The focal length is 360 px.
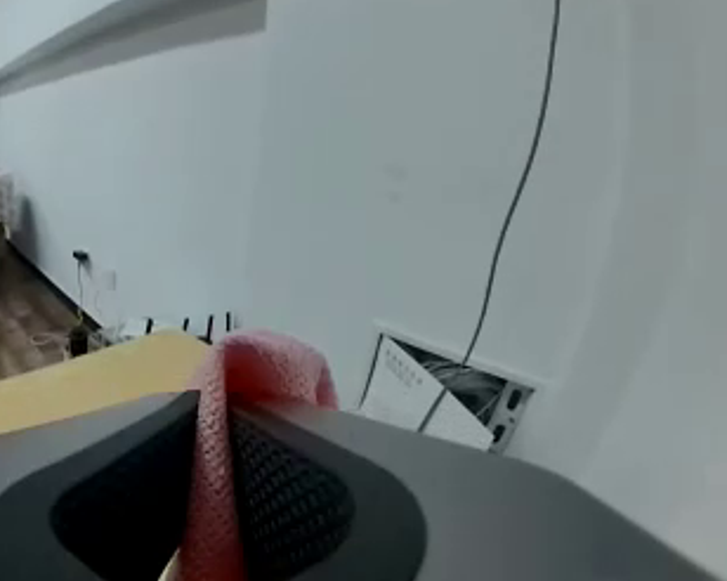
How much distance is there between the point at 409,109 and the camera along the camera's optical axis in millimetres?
593

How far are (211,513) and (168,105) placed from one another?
1.172m

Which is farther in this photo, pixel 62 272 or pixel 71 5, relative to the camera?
pixel 62 272

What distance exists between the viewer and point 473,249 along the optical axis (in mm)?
621

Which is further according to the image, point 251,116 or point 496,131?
point 251,116

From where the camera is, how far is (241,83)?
0.794 meters

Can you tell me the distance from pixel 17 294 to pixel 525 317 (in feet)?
7.919

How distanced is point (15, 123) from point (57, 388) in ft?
8.407

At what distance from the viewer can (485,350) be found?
2.167ft

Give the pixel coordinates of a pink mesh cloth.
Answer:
[218,544]

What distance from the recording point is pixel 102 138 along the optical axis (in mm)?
1071

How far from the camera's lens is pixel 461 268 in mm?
639

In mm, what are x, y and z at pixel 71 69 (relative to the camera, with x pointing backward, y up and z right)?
(-1051, 1016, -1283)

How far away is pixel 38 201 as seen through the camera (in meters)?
1.440

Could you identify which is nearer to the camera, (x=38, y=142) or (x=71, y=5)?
(x=71, y=5)

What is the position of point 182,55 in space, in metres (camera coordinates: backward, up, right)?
(-0.834, 0.718, -0.503)

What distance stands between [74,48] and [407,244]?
67.94 inches

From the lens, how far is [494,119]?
549mm
